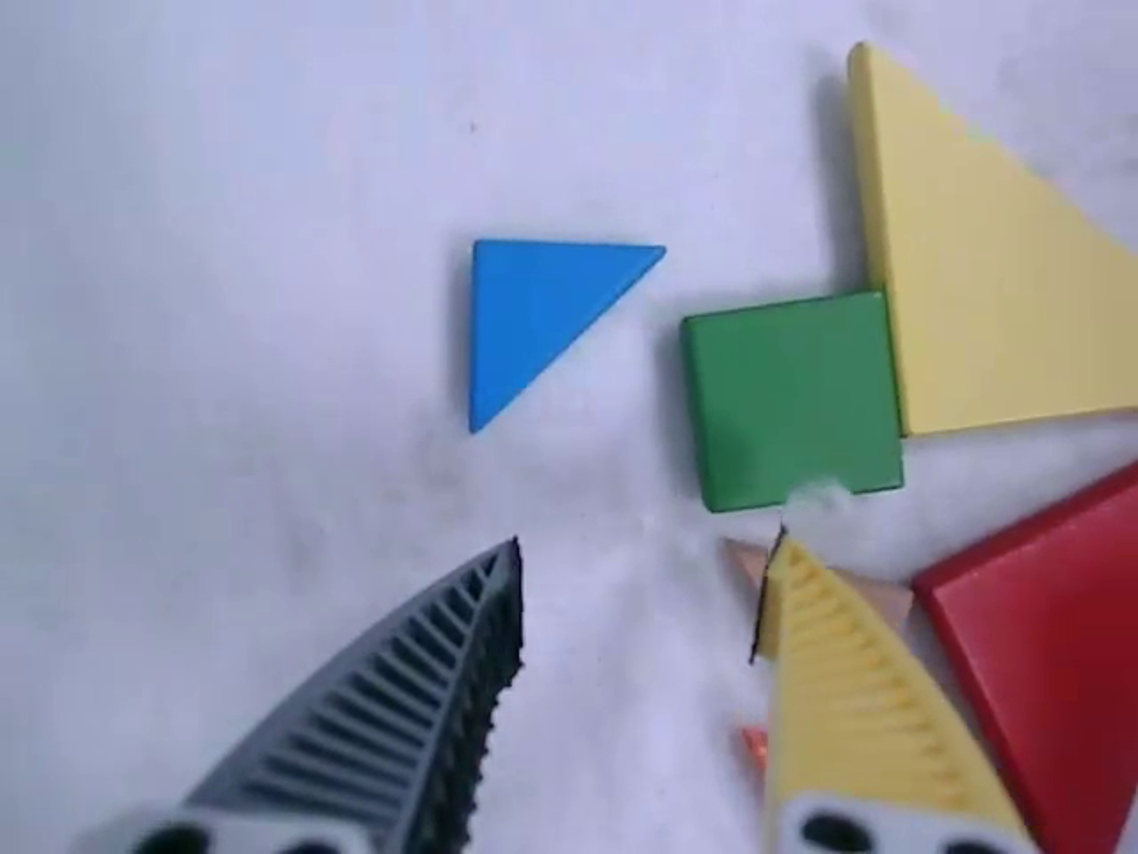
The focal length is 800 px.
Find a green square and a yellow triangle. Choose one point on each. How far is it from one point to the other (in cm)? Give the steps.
Green square: pixel (792, 401), depth ≈ 14.2 cm
Yellow triangle: pixel (996, 287), depth ≈ 14.1 cm
Difference across the image ≈ 4.0 cm
Depth difference = 14.2 - 14.1 = 0.1 cm
Straight-line distance = √(difference across the image² + depth difference²) = √(4.0² + 0.1²) = 4.0 cm
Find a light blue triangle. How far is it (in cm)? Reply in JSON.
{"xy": [536, 312], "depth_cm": 14.2}
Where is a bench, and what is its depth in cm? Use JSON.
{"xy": [216, 267], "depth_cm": 15.2}
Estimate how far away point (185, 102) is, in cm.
15.1
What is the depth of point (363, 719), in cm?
9.0
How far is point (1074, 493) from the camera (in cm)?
15.0
